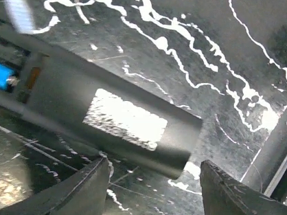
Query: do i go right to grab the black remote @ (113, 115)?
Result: no
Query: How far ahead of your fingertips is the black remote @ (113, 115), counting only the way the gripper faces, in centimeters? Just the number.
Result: 1.3
